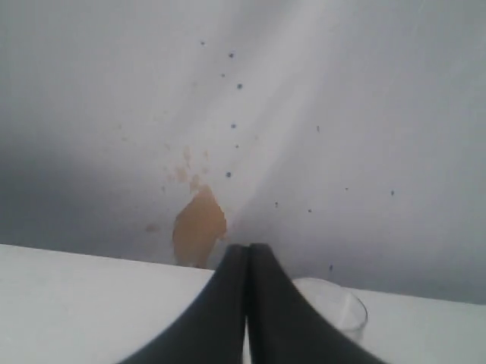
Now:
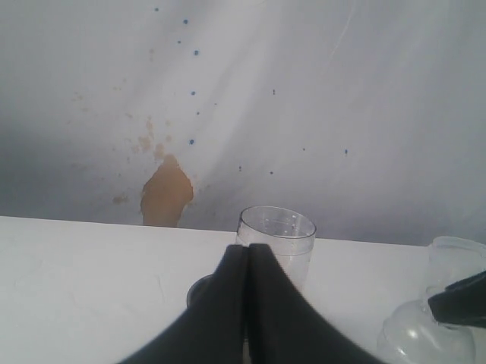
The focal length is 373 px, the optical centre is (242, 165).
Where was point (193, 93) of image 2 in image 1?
[233, 126]
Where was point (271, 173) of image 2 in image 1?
[309, 211]
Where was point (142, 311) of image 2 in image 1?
out of view
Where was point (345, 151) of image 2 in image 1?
[392, 193]
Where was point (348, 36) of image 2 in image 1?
[402, 74]
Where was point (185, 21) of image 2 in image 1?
[231, 55]
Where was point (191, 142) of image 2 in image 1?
[228, 174]
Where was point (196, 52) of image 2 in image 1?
[239, 86]
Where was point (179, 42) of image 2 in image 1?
[223, 75]
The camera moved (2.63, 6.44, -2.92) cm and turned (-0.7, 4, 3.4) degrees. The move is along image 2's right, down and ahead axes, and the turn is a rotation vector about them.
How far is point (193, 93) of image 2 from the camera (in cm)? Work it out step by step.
Same point in image 1: (233, 126)
Lens distortion: small
Without the rotation = (233, 126) rotated by (0.7, -4, -3.4) degrees = (204, 123)
Disparity in y = 123 − 93 = 30 px
Pixels from centre = 123 − 165 = -42 px
Depth = (focal length × move down − pixels from centre × move ahead) ÷ disparity = (373 × 6.44 − (-42) × (-2.92)) ÷ 30 = (2402.12 − 122.64) ÷ 30 = 2279.48 ÷ 30 = 76.0 cm
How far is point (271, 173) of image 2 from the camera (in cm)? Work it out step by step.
Same point in image 1: (309, 211)
Lens distortion: small
Without the rotation = (309, 211) rotated by (0.7, -4, -3.4) degrees = (285, 203)
Disparity in y = 203 − 173 = 30 px
Pixels from centre = 203 − 165 = 38 px
Depth = (focal length × move down − pixels from centre × move ahead) ÷ disparity = (373 × 6.44 − 38 × (-2.92)) ÷ 30 = (2402.12 − (-110.96)) ÷ 30 = 2513.08 ÷ 30 = 83.8 cm
